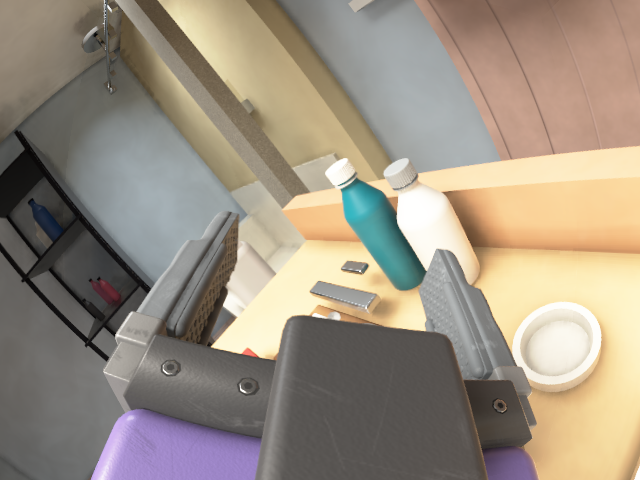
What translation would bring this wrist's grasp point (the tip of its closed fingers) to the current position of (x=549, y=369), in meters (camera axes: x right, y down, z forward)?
(0.182, 0.100, 0.052)

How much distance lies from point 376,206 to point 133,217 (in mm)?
2671

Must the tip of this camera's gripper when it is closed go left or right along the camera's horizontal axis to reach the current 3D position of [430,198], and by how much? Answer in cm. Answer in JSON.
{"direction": "right", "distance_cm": 10.1}

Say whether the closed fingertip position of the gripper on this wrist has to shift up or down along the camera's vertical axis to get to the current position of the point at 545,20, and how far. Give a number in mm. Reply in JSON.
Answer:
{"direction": "up", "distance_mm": 525}

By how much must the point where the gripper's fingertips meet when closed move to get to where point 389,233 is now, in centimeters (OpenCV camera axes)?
(7.1, -1.5, 20.7)

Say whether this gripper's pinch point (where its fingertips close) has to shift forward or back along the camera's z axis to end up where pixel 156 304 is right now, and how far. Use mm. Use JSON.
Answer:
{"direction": "back", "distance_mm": 68}

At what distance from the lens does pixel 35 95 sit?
1.731 meters

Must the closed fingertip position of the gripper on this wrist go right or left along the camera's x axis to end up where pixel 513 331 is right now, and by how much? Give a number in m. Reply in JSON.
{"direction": "right", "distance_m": 0.176}

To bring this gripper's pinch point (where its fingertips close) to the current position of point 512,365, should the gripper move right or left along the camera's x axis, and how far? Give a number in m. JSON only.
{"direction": "right", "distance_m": 0.057}

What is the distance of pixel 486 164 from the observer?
341mm

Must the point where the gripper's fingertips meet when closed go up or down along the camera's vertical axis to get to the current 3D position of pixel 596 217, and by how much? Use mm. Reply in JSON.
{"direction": "up", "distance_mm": 28}

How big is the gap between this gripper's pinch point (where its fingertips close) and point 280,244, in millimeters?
2846

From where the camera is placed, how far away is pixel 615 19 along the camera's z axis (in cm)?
38.6

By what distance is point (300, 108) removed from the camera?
4.592 feet

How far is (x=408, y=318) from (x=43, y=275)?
291.1cm

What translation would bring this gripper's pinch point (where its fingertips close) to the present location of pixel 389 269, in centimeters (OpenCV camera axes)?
(7.7, 2.9, 23.4)

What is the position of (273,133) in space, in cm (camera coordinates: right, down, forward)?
(-25.2, -57.8, 170.2)

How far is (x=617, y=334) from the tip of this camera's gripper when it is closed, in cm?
25.1

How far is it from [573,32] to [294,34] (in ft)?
3.449

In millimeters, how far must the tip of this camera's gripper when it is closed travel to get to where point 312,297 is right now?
394
